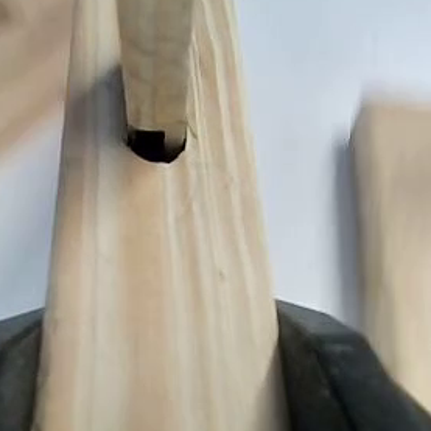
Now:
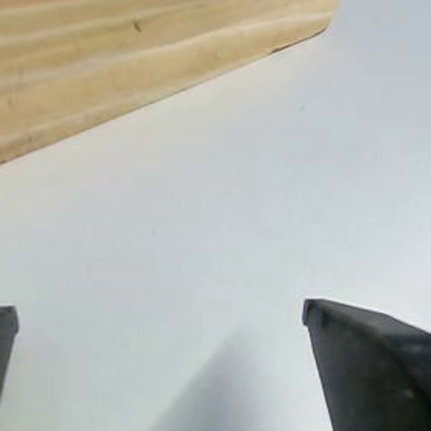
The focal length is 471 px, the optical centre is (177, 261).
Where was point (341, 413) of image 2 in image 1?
on the gripper
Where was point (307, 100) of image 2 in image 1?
hidden
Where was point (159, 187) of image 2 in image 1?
out of view
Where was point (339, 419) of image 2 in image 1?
on the gripper
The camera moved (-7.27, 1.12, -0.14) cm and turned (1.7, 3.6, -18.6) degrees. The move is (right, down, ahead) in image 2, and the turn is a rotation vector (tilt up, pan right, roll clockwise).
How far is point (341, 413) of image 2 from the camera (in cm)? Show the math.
Match in image 1: it moves with the camera, so can't triangulate
Depth ≈ 8.5 cm
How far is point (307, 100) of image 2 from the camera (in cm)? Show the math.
Match in image 1: hidden, so can't triangulate
Depth ≈ 19.7 cm
